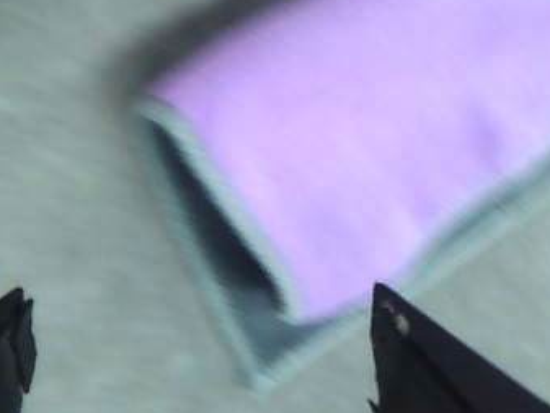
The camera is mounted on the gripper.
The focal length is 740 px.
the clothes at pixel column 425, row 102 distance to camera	27.6 cm
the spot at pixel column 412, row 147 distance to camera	27.9 cm
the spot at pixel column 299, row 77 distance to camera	22.5 cm
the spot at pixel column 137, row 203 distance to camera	23.6 cm
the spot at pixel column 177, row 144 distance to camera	23.5 cm
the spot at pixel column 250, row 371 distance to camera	27.5 cm
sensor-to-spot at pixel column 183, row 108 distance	20.4 cm
